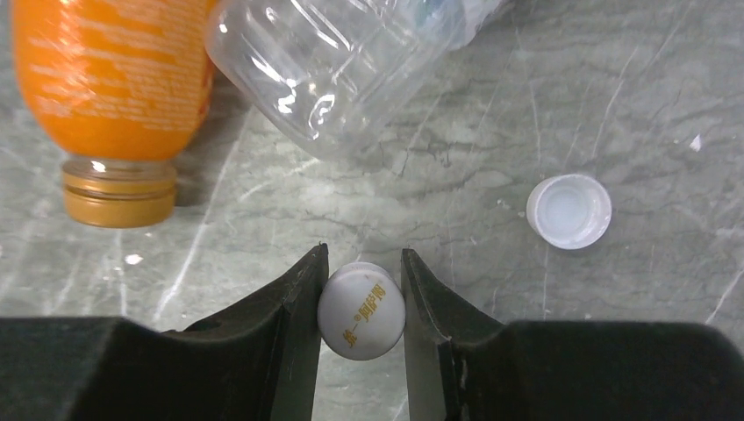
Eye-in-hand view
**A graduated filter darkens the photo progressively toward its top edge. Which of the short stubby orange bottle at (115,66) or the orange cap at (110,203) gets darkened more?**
the short stubby orange bottle

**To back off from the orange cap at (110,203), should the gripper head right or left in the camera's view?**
right

